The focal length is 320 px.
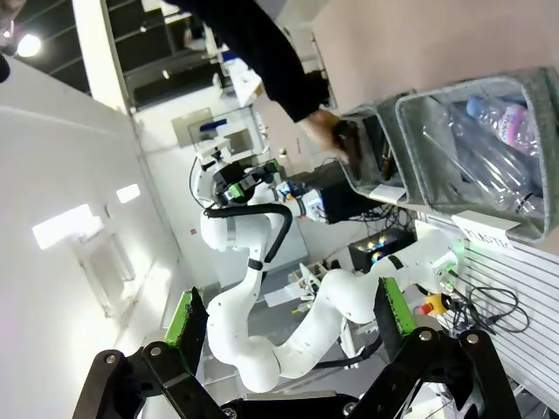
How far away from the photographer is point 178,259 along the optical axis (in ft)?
16.815

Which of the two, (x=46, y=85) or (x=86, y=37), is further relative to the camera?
(x=86, y=37)

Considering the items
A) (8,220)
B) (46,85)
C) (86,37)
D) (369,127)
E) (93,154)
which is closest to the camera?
(369,127)

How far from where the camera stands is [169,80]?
5.042 m

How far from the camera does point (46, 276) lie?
5.557 ft

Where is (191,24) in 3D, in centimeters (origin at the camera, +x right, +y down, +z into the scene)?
(-140.8, -305.3, 432.8)

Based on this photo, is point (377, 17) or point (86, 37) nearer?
point (377, 17)

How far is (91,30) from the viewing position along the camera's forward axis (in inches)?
142.22

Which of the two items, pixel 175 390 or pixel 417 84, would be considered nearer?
pixel 175 390

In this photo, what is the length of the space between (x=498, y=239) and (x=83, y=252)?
2743 millimetres

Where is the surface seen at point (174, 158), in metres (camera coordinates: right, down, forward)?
(-1.801, -0.971, 5.180)

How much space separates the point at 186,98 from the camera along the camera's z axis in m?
5.117

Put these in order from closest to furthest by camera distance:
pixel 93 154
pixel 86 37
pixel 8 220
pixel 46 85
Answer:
pixel 8 220
pixel 46 85
pixel 93 154
pixel 86 37

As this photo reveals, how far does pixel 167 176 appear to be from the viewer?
17.096 ft

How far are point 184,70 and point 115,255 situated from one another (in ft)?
11.950

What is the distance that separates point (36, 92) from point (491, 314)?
336.3cm

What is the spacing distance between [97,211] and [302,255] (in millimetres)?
3759

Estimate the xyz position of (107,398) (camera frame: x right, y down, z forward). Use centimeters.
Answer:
(-5.4, 5.8, 7.8)

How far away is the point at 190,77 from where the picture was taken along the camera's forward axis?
5.076 meters

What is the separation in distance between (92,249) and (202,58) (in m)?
3.939

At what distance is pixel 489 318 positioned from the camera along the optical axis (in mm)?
757

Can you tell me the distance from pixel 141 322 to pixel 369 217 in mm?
2375

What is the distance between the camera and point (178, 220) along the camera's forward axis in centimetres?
533.5
